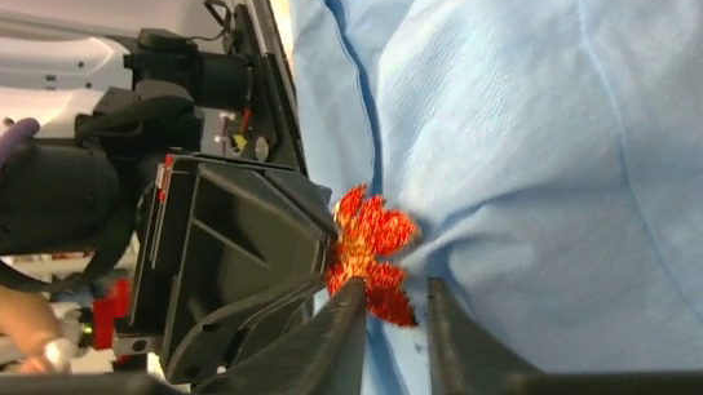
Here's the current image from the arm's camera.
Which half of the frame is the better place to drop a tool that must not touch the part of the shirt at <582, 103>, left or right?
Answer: left
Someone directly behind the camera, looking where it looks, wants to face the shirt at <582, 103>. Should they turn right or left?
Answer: right
